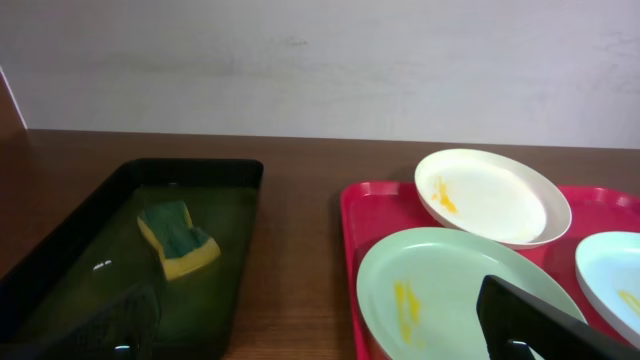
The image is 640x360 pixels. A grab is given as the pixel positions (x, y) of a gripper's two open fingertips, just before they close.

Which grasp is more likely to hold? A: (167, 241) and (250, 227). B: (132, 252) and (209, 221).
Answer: B

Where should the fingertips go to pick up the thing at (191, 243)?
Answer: [[130, 243], [213, 230]]

